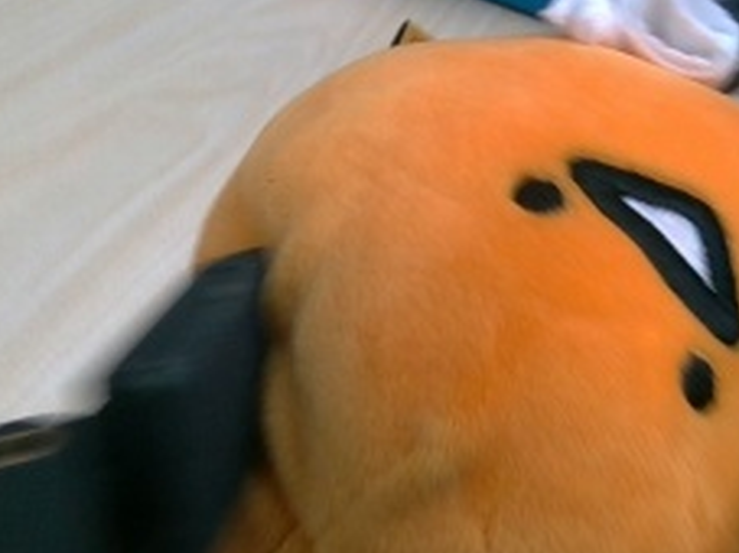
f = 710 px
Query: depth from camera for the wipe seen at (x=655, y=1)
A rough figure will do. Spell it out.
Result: four inches
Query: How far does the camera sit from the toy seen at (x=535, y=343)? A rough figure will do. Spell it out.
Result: three inches
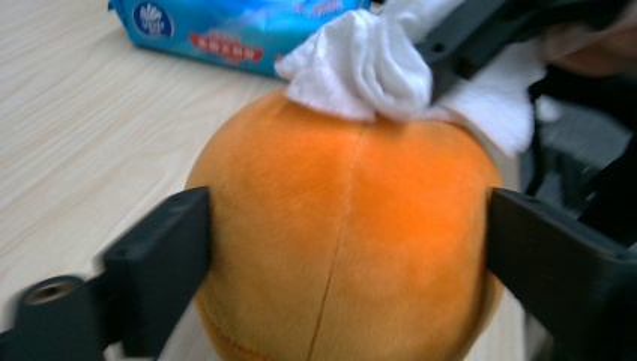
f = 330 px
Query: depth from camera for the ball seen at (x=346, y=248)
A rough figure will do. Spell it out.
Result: three inches
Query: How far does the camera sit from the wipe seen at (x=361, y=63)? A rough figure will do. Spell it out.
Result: three inches
